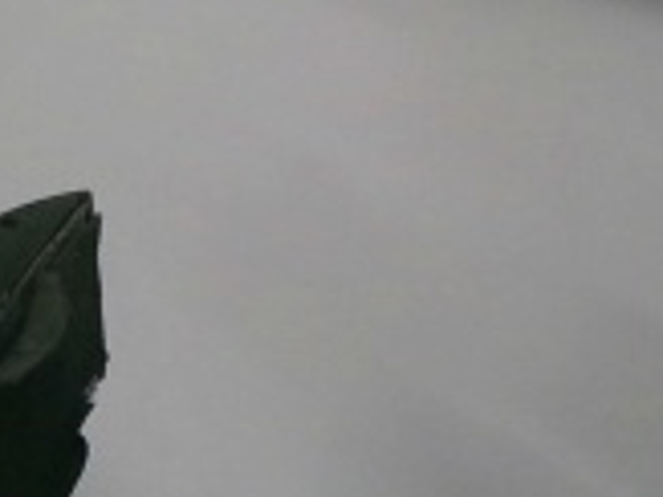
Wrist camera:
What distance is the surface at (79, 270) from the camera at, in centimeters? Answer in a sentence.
The camera is separated from the surface at (79, 270) by 9.3 cm.
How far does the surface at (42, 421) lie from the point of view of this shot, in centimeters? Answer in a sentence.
From the viewpoint of this photo, the surface at (42, 421) is 8.0 cm away.
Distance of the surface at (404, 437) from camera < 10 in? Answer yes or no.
yes
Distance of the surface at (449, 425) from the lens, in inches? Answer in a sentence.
The range from the camera to the surface at (449, 425) is 6.8 in.
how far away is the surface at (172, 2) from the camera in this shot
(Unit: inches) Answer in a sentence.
The surface at (172, 2) appears at a camera distance of 9.5 in.
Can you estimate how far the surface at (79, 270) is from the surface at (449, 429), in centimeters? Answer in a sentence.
The segment joining the surface at (449, 429) and the surface at (79, 270) has a length of 9.8 cm.
